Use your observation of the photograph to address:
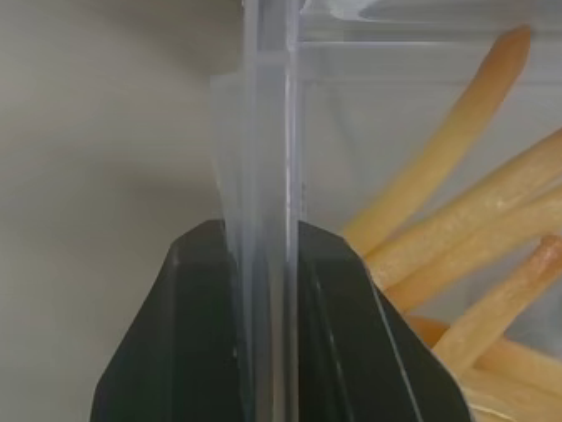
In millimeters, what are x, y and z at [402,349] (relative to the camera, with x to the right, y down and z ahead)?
(12, 14, 70)

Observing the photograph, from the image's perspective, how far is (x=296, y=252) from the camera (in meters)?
0.079

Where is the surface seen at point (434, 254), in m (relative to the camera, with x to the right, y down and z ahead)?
(0.027, 0.008, 0.119)

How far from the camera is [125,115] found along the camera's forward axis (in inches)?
7.31

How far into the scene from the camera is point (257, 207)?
0.255 feet

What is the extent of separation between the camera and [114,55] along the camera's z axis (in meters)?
0.189

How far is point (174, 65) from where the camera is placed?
7.67 inches

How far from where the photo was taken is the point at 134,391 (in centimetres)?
6.3

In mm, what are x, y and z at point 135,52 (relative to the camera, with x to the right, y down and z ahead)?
(-43, -47, 191)

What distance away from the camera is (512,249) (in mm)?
126

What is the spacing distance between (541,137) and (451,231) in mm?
31

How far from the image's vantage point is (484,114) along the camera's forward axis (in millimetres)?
133

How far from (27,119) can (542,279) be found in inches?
5.19

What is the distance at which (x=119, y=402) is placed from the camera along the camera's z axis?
0.207 feet

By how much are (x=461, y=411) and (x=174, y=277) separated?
0.107 ft
